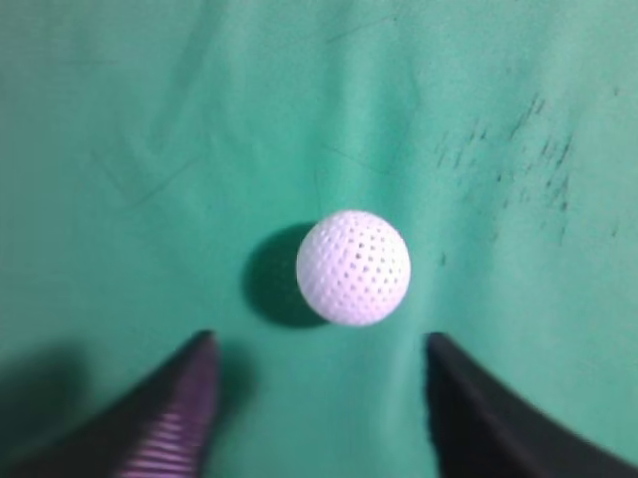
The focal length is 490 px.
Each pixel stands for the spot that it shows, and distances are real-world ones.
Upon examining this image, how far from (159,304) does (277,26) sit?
0.401 ft

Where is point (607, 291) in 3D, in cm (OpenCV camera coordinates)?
(11.3, 2.8, 19.6)

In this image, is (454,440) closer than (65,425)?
Yes

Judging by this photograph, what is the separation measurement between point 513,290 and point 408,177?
0.062m

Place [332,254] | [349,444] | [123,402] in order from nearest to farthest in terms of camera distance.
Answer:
1. [123,402]
2. [332,254]
3. [349,444]

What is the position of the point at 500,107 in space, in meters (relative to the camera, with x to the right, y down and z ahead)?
(0.072, -0.046, 0.197)

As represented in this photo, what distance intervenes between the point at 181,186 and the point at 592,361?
0.583ft

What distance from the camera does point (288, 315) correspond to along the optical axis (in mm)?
197

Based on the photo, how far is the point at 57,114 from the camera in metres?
0.200

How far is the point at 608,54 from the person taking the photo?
0.196 metres

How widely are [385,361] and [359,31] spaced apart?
0.440 feet

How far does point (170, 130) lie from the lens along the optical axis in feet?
0.647

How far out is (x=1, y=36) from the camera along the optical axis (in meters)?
0.201

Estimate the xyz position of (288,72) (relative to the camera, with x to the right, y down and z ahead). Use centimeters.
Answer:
(-1.3, -6.1, 19.8)

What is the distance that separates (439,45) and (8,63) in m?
0.175

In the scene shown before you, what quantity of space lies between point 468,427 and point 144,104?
171mm

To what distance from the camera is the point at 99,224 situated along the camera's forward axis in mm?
199

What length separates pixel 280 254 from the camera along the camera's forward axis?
0.197 m

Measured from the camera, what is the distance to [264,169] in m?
0.197

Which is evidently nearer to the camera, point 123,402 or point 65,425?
point 123,402

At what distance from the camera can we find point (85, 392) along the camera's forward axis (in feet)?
0.656

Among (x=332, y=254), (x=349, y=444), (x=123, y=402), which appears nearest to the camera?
(x=123, y=402)

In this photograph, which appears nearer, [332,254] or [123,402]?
[123,402]
